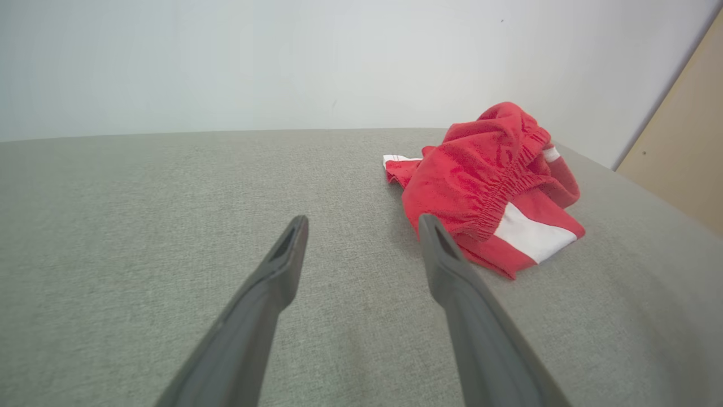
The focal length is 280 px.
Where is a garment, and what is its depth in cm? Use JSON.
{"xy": [492, 186], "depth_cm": 20.6}
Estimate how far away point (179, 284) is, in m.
0.186
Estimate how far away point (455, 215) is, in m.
0.206
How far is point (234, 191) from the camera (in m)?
0.268
